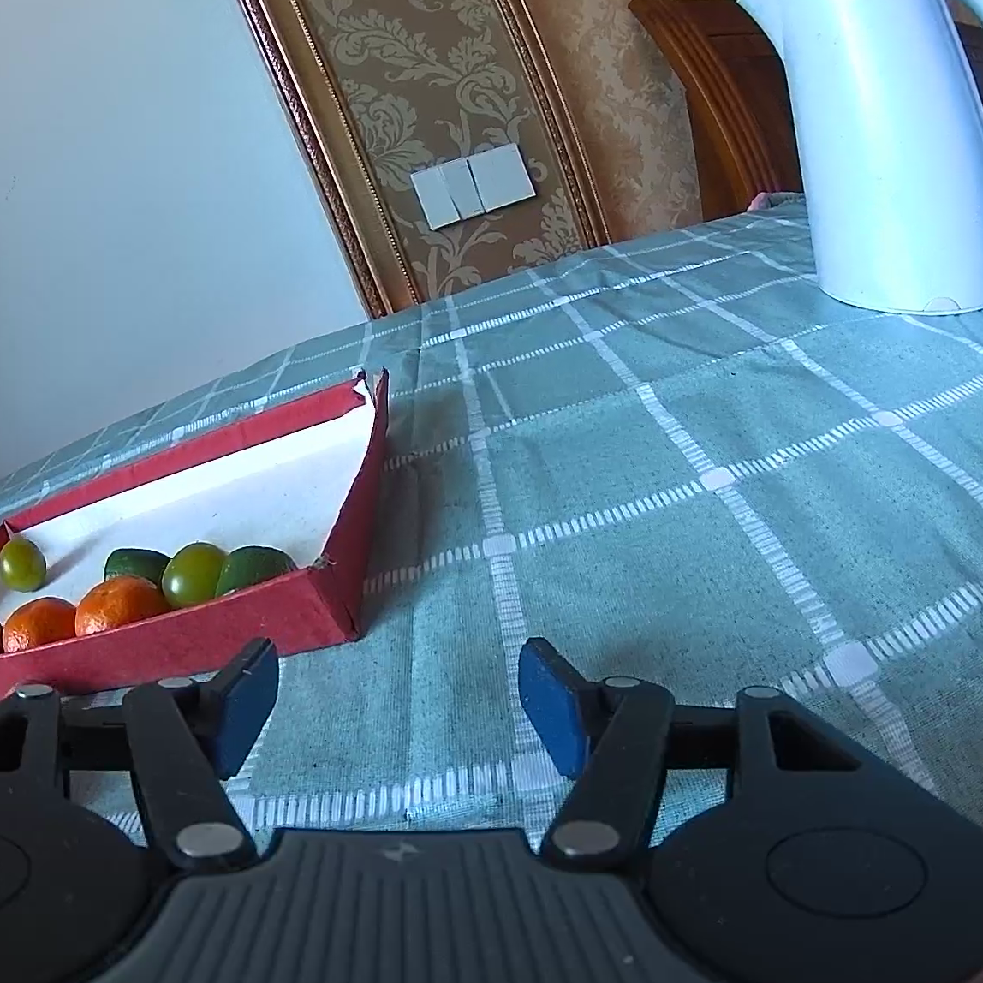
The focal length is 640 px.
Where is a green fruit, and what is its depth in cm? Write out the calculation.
Location: (251, 567)
Opposite edges: (220, 576), (284, 553)
Size in the image = √((284 - 220)² + (576 - 553)²) = 68 px
Real size ≈ 2.7 cm
Distance = focal length × real size / size in the image = 640 × 2.7 / 68 = 25.4 cm
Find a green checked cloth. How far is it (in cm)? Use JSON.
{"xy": [670, 462], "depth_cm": 25.3}
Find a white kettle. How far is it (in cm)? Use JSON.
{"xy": [908, 184], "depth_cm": 24.5}
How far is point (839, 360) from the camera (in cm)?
26.6
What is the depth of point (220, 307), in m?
0.91
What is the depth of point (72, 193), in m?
0.80
